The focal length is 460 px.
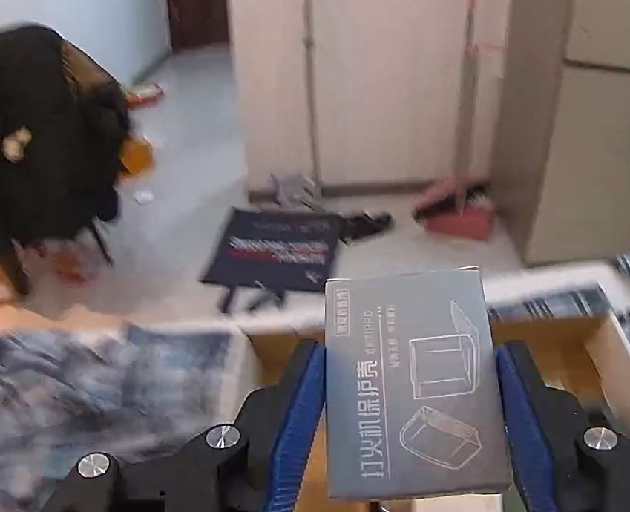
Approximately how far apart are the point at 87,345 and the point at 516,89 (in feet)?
4.646

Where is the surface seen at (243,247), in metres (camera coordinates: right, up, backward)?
(-0.252, 0.028, -1.594)

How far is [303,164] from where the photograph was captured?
1.706 m

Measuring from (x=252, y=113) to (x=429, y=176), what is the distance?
71.9 centimetres

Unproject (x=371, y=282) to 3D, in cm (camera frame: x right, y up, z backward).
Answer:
(1.6, -0.8, -13.1)

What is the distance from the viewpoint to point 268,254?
1553 millimetres

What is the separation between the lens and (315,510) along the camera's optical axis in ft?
0.608

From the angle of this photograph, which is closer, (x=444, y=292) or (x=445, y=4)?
(x=444, y=292)

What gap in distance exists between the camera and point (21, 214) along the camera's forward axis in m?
1.172

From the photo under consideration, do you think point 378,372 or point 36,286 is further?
point 36,286

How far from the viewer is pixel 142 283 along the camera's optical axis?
59.96 inches

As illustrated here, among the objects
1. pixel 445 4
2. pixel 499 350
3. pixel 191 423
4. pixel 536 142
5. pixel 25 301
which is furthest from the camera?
pixel 25 301

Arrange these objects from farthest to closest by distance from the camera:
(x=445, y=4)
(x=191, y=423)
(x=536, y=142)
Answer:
(x=445, y=4) → (x=536, y=142) → (x=191, y=423)

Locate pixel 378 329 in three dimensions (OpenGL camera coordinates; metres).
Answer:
(0.017, -0.020, -0.123)

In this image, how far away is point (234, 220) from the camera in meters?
1.708

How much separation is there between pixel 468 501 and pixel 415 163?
159.4cm

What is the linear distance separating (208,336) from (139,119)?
275.2 centimetres

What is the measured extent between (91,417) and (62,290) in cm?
147.7

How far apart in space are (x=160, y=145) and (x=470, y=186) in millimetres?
1657

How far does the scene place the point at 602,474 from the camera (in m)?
0.060

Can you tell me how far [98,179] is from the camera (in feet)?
4.176

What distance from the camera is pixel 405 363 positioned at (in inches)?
4.56

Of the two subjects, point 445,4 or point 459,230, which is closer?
point 445,4
